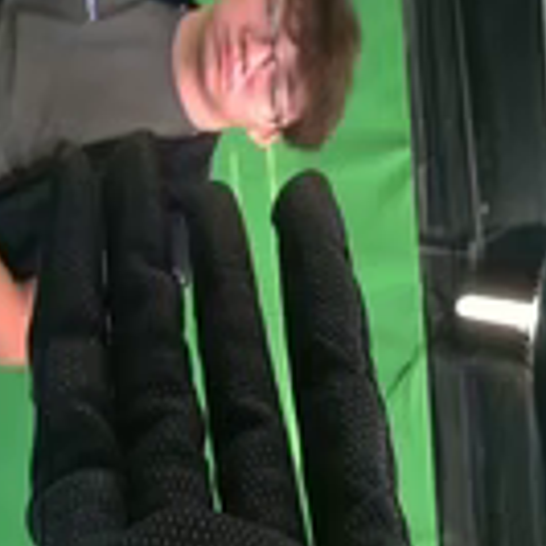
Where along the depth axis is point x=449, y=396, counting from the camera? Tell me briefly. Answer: The range from the camera to point x=449, y=396 is 2.232 metres.
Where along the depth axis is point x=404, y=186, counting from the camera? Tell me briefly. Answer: The range from the camera to point x=404, y=186 is 1.359 metres.
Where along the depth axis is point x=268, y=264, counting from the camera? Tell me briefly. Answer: The range from the camera to point x=268, y=264 is 1.285 metres.
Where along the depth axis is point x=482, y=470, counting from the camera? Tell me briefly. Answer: The range from the camera to point x=482, y=470 is 2.092 metres.
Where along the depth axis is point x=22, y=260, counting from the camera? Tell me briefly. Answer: The range from the camera to point x=22, y=260 is 0.769 metres.
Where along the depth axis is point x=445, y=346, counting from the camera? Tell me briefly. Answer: The range from the camera to point x=445, y=346 is 2.209 metres.
